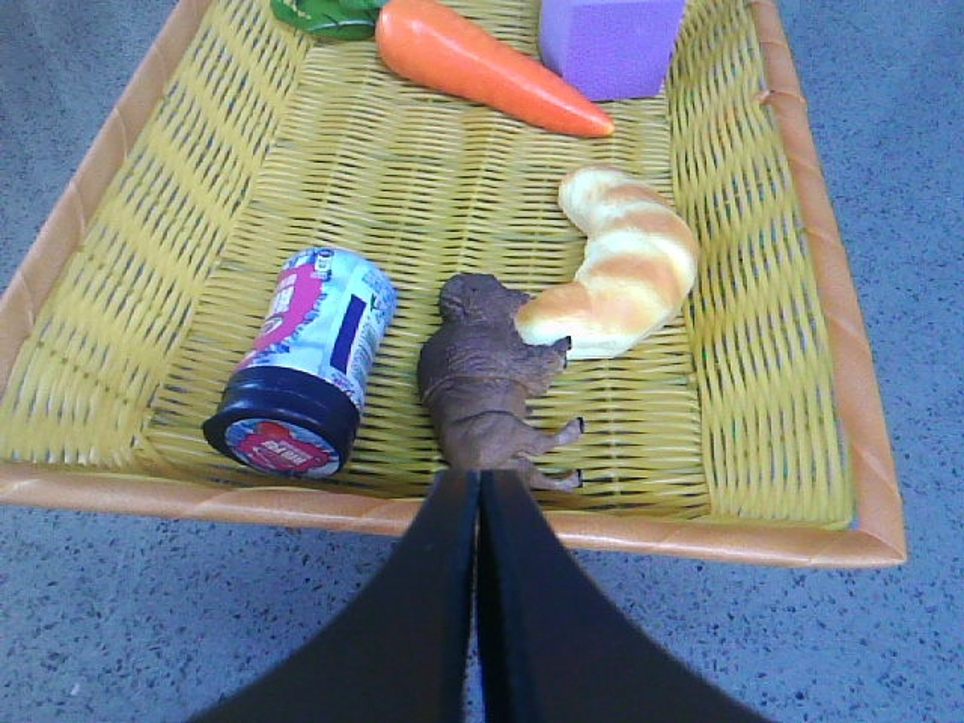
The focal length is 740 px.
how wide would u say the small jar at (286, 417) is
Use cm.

Somewhere near 4.2 cm.

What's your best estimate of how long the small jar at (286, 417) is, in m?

Looks like 0.088 m.

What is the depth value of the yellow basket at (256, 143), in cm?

The depth is 37.5 cm.

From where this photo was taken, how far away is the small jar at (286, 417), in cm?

Approximately 24.2 cm.

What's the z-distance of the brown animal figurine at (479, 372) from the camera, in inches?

11.1 in or so.

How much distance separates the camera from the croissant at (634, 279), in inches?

Looks like 12.0 in.

